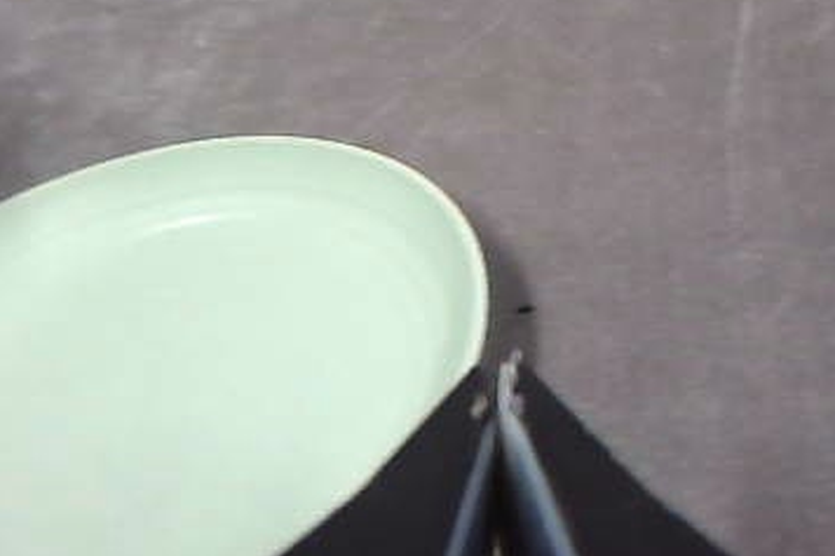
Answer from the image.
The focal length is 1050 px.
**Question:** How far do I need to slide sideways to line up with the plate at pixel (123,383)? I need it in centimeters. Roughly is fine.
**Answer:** 11 cm to the left.

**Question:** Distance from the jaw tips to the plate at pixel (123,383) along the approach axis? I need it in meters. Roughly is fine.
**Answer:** ~0.15 m.

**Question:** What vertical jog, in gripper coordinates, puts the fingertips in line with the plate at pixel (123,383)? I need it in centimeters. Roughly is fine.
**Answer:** 9 cm down.

